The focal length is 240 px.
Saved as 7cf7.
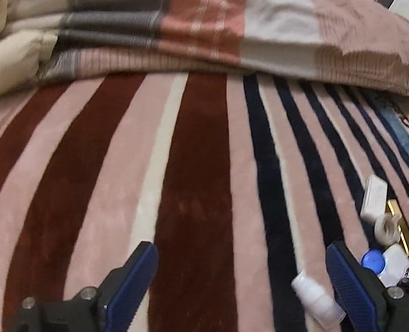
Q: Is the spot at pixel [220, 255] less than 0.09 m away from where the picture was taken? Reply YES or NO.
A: NO
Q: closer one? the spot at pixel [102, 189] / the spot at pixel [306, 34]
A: Checking the spot at pixel [102, 189] against the spot at pixel [306, 34], the one with less depth is the spot at pixel [102, 189].
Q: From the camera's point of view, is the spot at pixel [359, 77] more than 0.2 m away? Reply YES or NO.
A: YES
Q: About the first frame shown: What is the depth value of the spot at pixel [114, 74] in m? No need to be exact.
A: The picture puts the spot at pixel [114, 74] at a depth of 0.39 m.
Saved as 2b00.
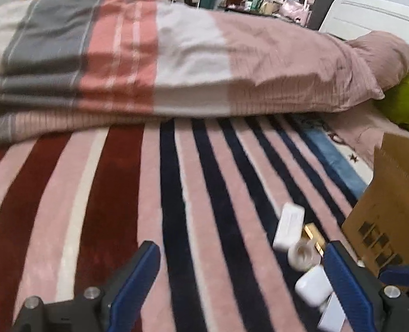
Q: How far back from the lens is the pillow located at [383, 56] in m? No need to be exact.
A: Seen from the camera, the pillow located at [383, 56] lies at a depth of 0.50 m.
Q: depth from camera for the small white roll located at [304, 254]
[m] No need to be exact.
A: From where the picture was taken, the small white roll located at [304, 254] is about 0.28 m away.
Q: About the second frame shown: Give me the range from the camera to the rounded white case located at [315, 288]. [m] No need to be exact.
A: From where the picture was taken, the rounded white case located at [315, 288] is about 0.23 m away.
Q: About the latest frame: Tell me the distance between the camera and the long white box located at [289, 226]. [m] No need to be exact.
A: Measured from the camera, the long white box located at [289, 226] is 0.31 m away.
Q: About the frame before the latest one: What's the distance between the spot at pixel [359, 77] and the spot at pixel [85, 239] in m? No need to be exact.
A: Going straight from the spot at pixel [359, 77] to the spot at pixel [85, 239] covers 0.58 m.
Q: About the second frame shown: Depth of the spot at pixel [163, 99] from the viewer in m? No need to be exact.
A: Looking through the camera, the spot at pixel [163, 99] is about 0.47 m away.
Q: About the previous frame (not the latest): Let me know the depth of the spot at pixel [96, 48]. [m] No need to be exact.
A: The estimated depth of the spot at pixel [96, 48] from the camera is 0.37 m.
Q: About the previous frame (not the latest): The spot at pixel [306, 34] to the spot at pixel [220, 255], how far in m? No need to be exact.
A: The actual distance between the spot at pixel [306, 34] and the spot at pixel [220, 255] is close to 0.44 m.
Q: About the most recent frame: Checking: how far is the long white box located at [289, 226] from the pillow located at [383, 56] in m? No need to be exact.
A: Between the long white box located at [289, 226] and the pillow located at [383, 56], the distance is 0.60 m.
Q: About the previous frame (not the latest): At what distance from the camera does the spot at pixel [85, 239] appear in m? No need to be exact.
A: Looking through the camera, the spot at pixel [85, 239] is about 0.20 m away.
